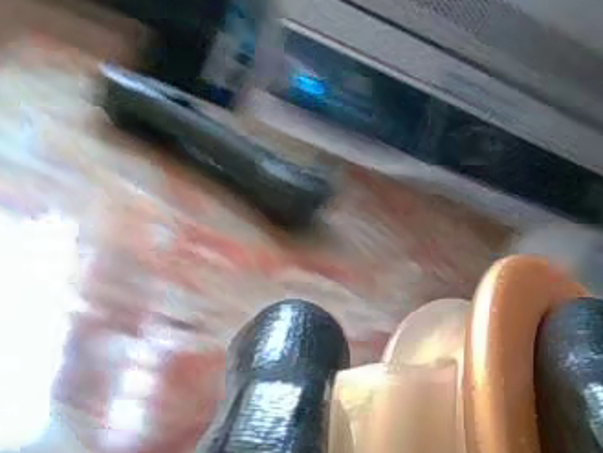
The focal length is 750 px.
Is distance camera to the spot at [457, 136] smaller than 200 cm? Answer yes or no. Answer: Yes.
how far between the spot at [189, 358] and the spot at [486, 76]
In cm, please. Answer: 70.0
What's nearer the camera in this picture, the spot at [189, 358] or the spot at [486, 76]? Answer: spot at [189, 358]
